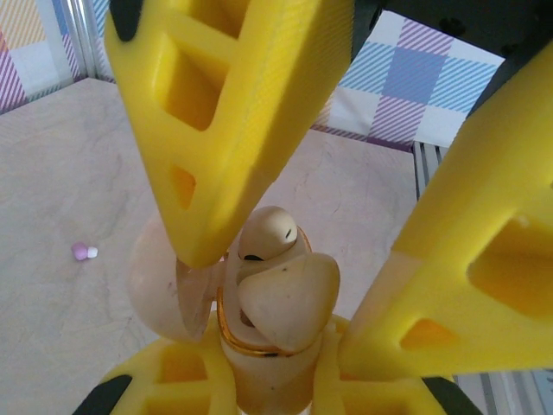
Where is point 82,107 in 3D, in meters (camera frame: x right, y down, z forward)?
(-0.356, -0.190, 0.633)

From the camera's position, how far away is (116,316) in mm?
316

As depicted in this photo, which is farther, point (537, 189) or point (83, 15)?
point (83, 15)

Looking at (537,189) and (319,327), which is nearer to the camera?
(537,189)

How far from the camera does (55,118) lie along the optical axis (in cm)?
59.0

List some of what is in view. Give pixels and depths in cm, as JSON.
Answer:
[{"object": "cream charging case", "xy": [259, 379], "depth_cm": 6.6}]

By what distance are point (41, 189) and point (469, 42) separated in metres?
0.502

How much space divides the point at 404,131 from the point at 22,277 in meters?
0.659

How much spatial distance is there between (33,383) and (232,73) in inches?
12.87

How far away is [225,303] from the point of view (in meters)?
0.071

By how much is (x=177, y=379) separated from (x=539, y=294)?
0.064 metres

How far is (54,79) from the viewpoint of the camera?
706mm

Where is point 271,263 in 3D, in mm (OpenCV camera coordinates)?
(0, 13, 80)

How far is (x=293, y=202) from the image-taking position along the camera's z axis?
48.2 cm

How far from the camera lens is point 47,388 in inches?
10.36

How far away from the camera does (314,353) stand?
67 millimetres

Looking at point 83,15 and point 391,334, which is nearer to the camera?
point 391,334

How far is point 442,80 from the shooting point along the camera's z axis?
0.607m
